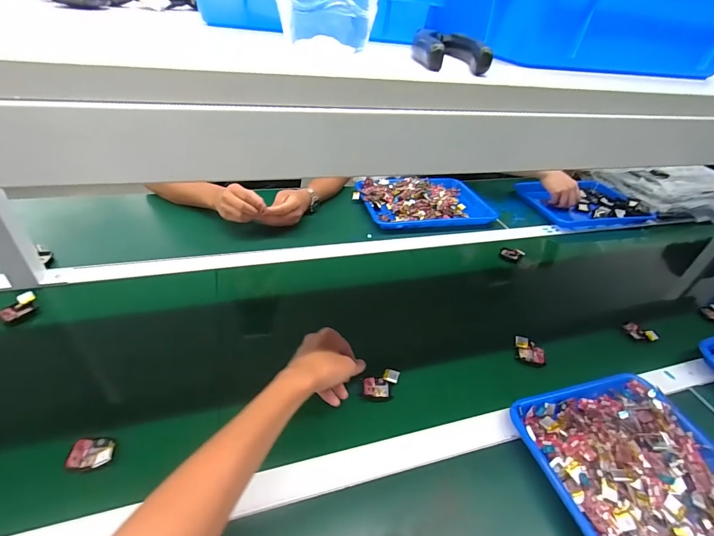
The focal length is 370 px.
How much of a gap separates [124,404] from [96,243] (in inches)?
14.89

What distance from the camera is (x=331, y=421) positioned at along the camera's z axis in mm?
492

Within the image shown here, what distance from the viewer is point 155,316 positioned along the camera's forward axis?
93.6 centimetres

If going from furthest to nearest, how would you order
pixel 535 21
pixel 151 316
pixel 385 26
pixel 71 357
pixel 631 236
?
pixel 631 236, pixel 151 316, pixel 71 357, pixel 385 26, pixel 535 21

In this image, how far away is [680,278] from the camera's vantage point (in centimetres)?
134.2

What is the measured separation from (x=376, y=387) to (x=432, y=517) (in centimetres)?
17.0

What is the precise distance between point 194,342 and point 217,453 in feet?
2.612

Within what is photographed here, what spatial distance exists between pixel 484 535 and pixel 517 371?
262 mm

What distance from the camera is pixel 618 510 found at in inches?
15.48

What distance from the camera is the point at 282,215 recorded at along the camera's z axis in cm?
79.0

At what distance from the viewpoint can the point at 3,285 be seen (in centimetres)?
63.8

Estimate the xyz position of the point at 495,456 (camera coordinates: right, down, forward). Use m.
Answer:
(0.173, 0.237, 0.456)

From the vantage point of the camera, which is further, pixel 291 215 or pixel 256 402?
pixel 291 215

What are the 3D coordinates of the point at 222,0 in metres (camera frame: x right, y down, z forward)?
(-0.109, -0.216, 0.301)

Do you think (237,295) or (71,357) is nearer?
(71,357)

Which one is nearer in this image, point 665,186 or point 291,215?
point 291,215

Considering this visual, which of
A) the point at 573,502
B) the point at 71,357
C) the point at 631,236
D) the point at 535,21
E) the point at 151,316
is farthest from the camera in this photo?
the point at 631,236

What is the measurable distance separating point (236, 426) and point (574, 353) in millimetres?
743

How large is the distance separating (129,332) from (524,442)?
2.837ft

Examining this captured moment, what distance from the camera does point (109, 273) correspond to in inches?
26.81

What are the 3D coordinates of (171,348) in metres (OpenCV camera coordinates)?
(-0.487, 0.210, 0.966)

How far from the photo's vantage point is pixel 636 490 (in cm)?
42.4

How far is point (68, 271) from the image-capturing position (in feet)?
2.152
